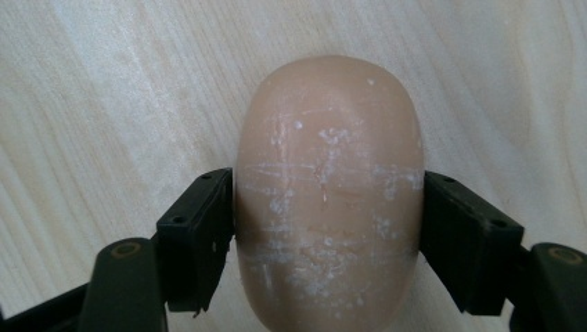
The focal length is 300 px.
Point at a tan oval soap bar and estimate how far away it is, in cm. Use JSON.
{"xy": [328, 172], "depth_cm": 7.3}
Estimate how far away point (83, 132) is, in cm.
10.7
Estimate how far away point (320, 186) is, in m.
0.073
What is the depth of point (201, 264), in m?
0.069
